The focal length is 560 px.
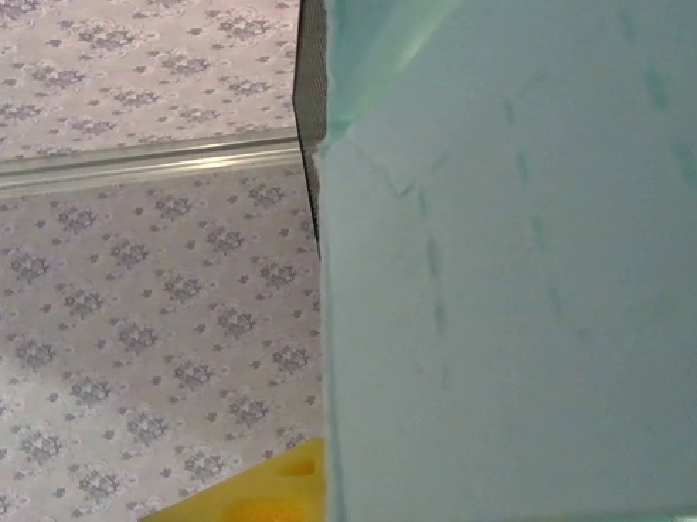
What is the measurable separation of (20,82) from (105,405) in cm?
39.7

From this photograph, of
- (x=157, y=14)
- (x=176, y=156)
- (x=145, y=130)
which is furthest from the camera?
(x=176, y=156)

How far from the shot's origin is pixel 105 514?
0.674 metres

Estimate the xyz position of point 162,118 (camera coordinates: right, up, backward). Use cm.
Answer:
(-23.2, 17.9, -68.3)

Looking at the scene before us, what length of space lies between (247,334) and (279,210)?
180mm

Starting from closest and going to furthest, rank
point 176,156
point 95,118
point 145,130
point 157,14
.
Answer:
point 157,14
point 95,118
point 145,130
point 176,156

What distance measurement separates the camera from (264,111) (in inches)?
28.10

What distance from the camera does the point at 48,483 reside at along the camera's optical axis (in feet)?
2.210

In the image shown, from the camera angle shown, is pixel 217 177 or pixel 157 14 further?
pixel 217 177

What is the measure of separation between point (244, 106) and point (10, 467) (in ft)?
1.753

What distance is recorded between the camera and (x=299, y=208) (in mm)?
788

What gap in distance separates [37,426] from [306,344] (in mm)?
354

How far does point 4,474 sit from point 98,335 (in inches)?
7.76

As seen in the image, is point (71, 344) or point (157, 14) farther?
point (71, 344)

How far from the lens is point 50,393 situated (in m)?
0.695

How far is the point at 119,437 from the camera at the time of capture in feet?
2.280

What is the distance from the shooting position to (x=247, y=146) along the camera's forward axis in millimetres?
775

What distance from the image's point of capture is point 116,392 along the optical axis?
2.316ft

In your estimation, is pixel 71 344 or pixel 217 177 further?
pixel 217 177

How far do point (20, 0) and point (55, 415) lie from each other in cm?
48.8

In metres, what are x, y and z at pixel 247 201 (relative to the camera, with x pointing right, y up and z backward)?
(-0.143, 0.084, -0.781)

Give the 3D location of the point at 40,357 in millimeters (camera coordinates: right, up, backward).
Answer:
(-398, -124, -703)

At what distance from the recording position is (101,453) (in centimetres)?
68.8
